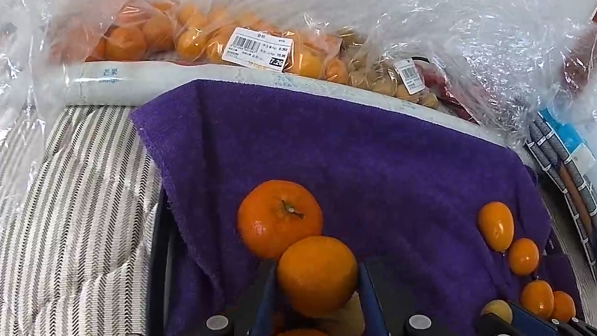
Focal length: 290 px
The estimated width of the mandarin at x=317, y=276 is 3.1 cm.
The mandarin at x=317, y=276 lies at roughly 10.5 cm from the camera.
